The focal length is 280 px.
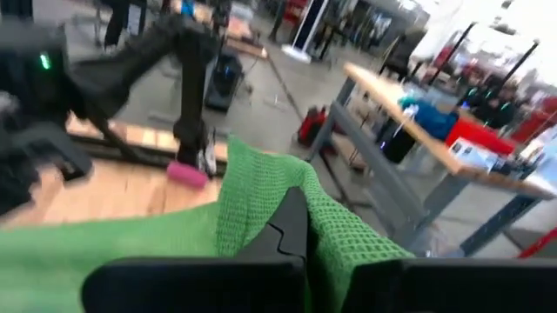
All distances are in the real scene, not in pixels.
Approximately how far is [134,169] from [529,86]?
4.277m

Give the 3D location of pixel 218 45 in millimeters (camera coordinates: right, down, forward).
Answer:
(-115, -216, 556)

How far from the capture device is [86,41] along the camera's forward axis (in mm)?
2929

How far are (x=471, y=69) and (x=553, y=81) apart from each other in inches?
31.87

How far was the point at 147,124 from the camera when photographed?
232.1 centimetres

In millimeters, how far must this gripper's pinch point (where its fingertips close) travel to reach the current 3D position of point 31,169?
267

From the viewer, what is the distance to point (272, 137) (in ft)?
9.273

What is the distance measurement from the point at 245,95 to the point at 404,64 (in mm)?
2289

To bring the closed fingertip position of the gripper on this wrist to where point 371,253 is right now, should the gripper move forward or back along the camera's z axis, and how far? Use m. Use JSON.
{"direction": "back", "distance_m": 0.050}

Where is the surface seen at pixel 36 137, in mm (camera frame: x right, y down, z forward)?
(-198, -14, 230)

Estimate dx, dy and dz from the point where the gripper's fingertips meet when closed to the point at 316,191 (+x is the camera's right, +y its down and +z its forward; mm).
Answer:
(3, -6, -10)

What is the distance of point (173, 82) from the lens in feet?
10.114

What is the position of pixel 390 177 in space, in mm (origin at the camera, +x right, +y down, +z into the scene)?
(612, 124, 1521)

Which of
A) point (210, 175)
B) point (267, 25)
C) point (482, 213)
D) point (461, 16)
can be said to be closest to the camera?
point (210, 175)

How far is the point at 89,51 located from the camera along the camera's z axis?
2.773m

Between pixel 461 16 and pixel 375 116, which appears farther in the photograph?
pixel 461 16

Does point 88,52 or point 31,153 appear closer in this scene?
point 31,153

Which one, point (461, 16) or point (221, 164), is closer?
point (221, 164)

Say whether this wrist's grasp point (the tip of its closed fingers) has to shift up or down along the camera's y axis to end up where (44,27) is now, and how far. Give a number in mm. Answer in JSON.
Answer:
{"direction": "up", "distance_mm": 153}

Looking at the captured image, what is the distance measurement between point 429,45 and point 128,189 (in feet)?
14.874

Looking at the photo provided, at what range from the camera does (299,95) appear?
162.84 inches

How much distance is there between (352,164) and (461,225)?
5.120 ft

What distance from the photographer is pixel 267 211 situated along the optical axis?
0.395 feet

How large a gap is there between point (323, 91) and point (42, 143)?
184.20 inches

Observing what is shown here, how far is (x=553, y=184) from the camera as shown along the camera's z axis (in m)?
1.301

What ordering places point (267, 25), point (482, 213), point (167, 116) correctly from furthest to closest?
point (267, 25)
point (482, 213)
point (167, 116)

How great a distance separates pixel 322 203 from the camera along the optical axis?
88 millimetres
